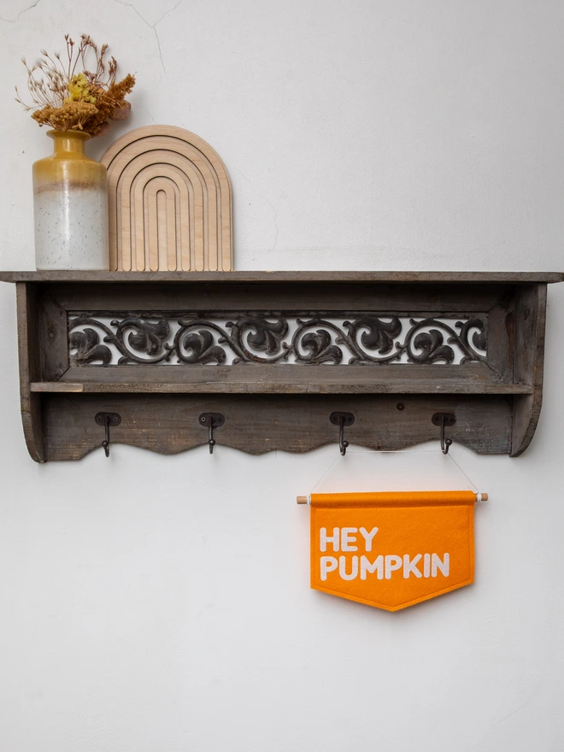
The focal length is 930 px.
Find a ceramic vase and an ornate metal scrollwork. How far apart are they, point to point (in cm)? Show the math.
Ceramic vase: pixel (69, 206), depth ≈ 135.9 cm
Ornate metal scrollwork: pixel (274, 339), depth ≈ 145.1 cm
Difference in the image plane ≈ 35.6 cm
Depth difference = 145.1 − 135.9 = 9.2 cm
Straight-line distance = √(difference in the image plane² + depth difference²) = √(35.6² + 9.2²) = 36.8 cm
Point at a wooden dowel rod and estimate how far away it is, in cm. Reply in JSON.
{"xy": [478, 499], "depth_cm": 147.5}
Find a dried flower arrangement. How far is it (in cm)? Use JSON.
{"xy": [77, 90], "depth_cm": 135.5}
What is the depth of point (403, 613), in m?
1.492
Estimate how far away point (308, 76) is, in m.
1.450
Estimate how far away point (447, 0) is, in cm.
145.4
